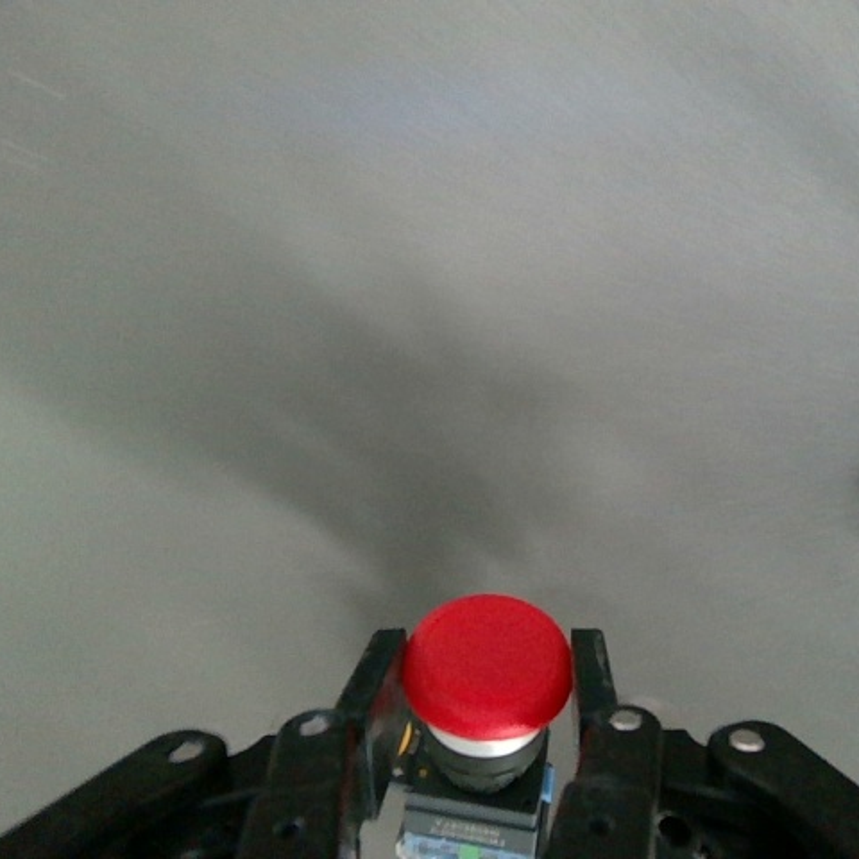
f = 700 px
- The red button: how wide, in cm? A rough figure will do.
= 3
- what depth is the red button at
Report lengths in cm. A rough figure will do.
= 13
